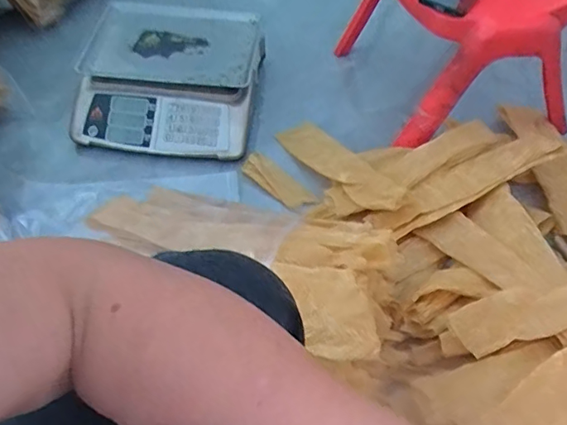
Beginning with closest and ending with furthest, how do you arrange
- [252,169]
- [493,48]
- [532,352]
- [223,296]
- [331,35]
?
1. [223,296]
2. [532,352]
3. [493,48]
4. [252,169]
5. [331,35]

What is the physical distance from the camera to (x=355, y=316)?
1.850ft

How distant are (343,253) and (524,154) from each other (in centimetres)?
44.1

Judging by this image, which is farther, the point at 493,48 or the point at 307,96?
the point at 307,96

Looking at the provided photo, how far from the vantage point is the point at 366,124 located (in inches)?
46.98

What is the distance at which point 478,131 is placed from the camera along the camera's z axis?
0.973 m

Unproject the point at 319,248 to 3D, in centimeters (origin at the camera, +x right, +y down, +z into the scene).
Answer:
(4.5, 4.6, 67.8)

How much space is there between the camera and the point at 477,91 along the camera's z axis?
43.01 inches

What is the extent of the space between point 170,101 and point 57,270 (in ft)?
2.547

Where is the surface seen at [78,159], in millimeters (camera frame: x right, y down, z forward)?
(-404, -105, 1029)

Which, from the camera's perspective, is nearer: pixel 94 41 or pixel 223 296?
pixel 223 296

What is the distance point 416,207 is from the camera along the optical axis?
875 mm

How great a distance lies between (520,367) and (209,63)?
0.772 metres

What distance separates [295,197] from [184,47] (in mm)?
382

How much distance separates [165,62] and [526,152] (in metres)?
0.694

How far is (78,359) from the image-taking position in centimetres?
26.5

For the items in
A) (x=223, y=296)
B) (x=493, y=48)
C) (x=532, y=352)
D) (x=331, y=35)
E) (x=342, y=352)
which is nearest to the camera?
(x=223, y=296)

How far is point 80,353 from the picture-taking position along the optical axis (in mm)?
264

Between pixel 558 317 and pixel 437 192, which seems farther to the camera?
pixel 437 192

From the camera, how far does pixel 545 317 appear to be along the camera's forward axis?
69.1 centimetres

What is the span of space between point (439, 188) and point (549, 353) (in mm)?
340

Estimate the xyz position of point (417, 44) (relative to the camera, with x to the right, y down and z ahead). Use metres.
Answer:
(0.314, -0.395, 1.263)

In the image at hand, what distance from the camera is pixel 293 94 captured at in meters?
1.144
